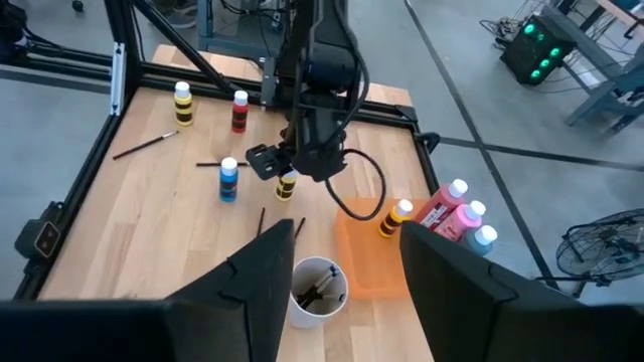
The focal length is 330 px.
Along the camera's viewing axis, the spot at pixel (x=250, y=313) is 6.0cm out.
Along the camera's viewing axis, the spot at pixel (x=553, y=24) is 309.5cm out.
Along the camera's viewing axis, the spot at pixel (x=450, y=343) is 7.5cm out.
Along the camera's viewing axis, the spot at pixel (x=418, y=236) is 9.0cm out.
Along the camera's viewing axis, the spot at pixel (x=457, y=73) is 310.6cm out.
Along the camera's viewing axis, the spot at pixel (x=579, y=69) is 322.7cm out.
